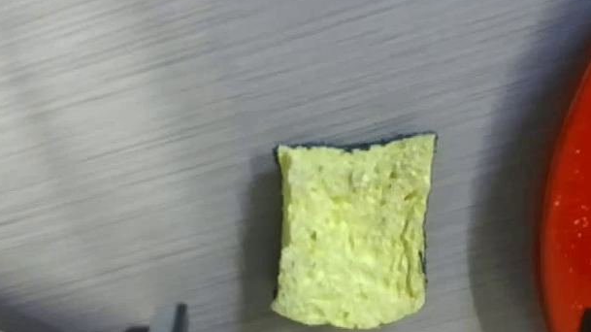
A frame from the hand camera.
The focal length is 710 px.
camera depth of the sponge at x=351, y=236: 9 in.
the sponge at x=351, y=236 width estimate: 2 in.
